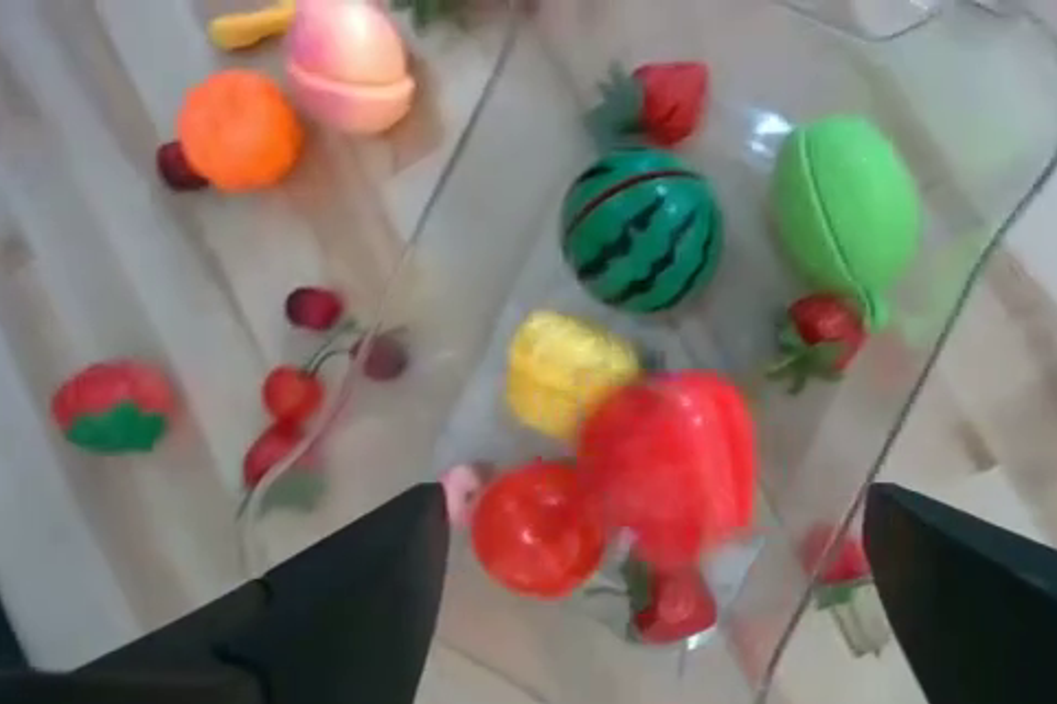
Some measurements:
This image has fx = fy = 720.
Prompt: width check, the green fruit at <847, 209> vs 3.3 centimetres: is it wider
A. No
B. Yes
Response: B. Yes

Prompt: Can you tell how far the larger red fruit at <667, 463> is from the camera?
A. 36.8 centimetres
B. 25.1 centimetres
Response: B. 25.1 centimetres

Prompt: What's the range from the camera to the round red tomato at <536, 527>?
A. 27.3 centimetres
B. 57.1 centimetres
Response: A. 27.3 centimetres

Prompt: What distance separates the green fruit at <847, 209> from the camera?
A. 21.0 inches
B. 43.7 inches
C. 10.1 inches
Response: C. 10.1 inches

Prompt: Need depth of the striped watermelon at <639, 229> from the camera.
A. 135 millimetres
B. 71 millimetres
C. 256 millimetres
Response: C. 256 millimetres

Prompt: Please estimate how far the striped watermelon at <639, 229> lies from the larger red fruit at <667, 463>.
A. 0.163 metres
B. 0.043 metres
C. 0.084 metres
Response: C. 0.084 metres

